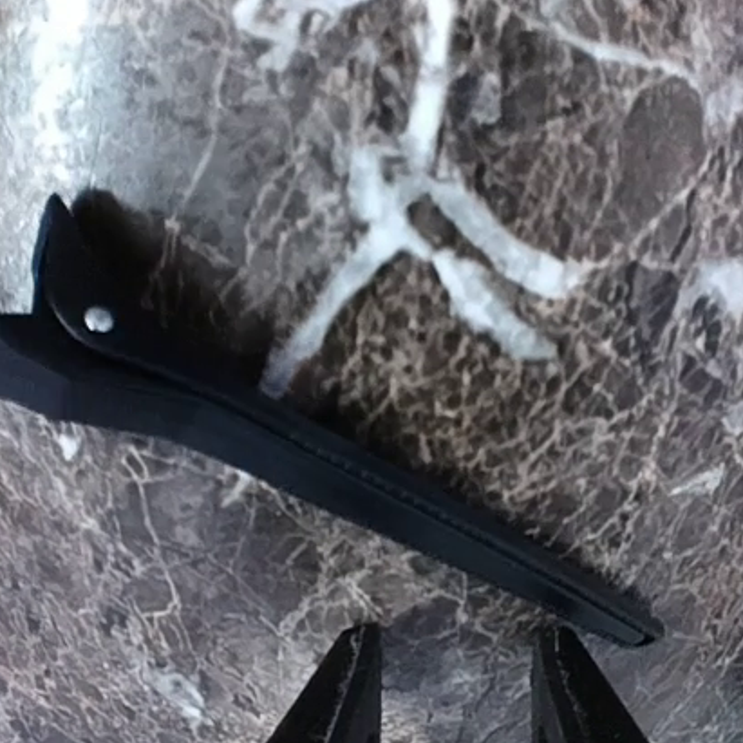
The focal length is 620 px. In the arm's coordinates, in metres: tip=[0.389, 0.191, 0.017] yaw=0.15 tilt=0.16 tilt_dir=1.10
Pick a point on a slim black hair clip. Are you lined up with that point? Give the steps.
Slim black hair clip: at (87, 358)
Where the gripper would land: (456, 647)
Offset right in the image ≈ -0.047 m
Offset up in the image ≈ 0.056 m
Image right, in the arm's axes = (cos(yaw), sin(yaw)) = (cos(0.15), sin(0.15)) = (0.989, 0.149)
Image up, in the arm's axes = (-sin(yaw), cos(yaw)) = (-0.149, 0.989)
Move = offset right · image right + offset up · image up = -0.047 · (0.989, 0.149) + 0.056 · (-0.149, 0.989) = (-0.055, 0.048) m
New position = tip + move = (0.389, 0.191) + (-0.055, 0.048) = (0.334, 0.239) m
Distance to move = √((-0.055)² + 0.048²) = 0.073 m
Lined up (within 0.02 m)? 0.073 ≥ 0.02, so no
